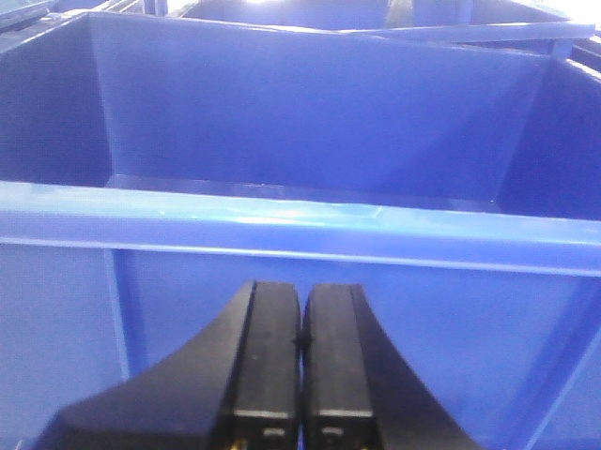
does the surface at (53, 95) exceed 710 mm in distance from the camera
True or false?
false
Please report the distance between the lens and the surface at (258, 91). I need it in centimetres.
46.4 cm
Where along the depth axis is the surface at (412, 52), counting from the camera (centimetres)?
45.1 cm
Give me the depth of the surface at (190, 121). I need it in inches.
18.7 in
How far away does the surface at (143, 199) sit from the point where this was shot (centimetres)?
16.7 cm
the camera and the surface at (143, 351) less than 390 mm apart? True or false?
true
